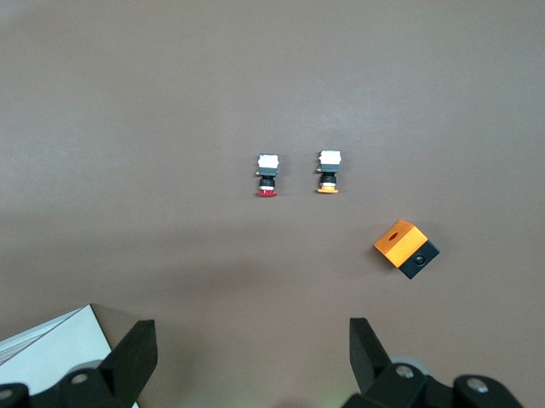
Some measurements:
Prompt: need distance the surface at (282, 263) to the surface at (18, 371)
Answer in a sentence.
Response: The vector from the surface at (282, 263) to the surface at (18, 371) has a length of 0.442 meters.

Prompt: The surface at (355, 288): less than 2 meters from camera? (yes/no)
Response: Yes.

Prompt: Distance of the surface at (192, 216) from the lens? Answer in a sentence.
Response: Seen from the camera, the surface at (192, 216) lies at a depth of 0.646 meters.

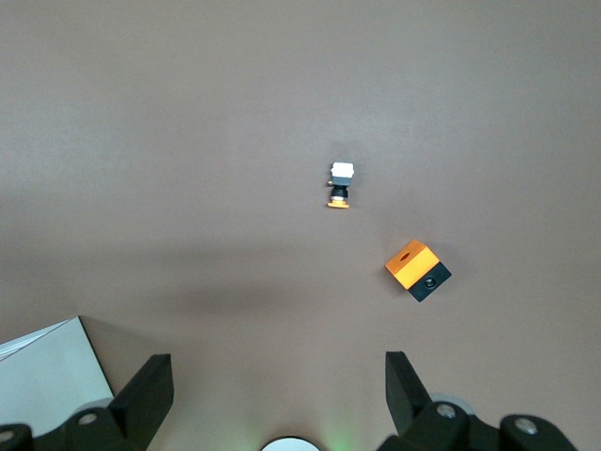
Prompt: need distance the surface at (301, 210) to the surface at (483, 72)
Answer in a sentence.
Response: The vector from the surface at (301, 210) to the surface at (483, 72) has a length of 0.392 meters.

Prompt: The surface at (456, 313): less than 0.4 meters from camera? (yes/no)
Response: No.

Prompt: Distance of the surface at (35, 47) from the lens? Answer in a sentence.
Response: Seen from the camera, the surface at (35, 47) lies at a depth of 0.625 meters.

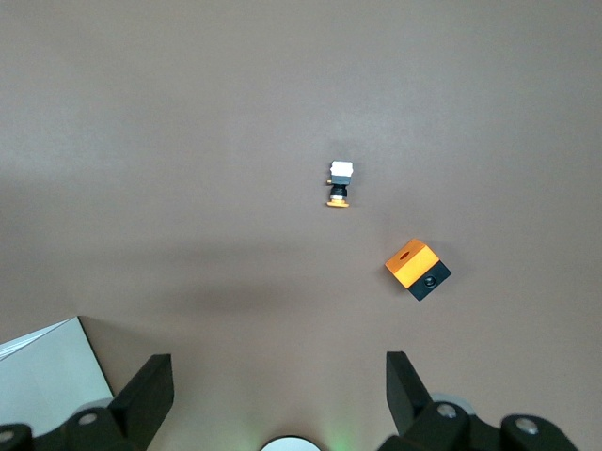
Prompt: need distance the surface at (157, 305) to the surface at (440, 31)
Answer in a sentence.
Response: The vector from the surface at (157, 305) to the surface at (440, 31) has a length of 0.701 meters.

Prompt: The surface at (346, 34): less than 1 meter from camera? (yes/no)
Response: Yes.

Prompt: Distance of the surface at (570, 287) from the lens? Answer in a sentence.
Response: Seen from the camera, the surface at (570, 287) lies at a depth of 0.665 meters.

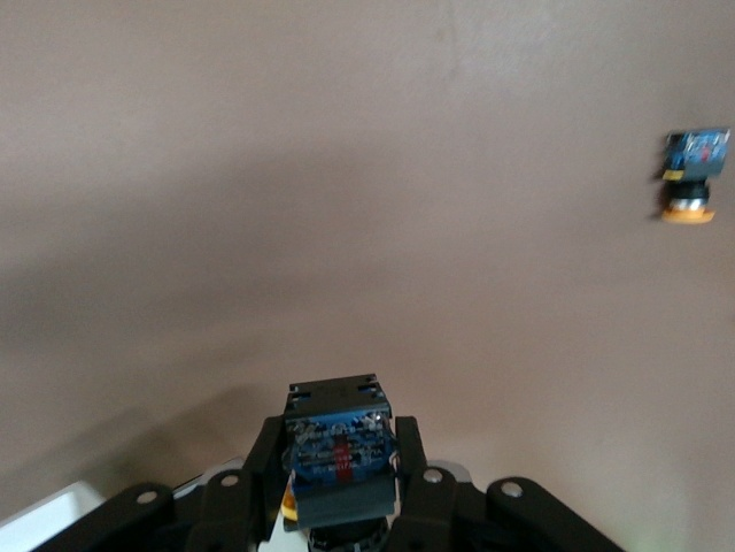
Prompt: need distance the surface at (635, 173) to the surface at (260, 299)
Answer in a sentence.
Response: The vector from the surface at (635, 173) to the surface at (260, 299) has a length of 0.378 meters.

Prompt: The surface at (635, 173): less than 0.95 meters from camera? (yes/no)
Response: Yes.

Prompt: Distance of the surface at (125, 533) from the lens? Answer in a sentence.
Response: Seen from the camera, the surface at (125, 533) lies at a depth of 0.096 meters.

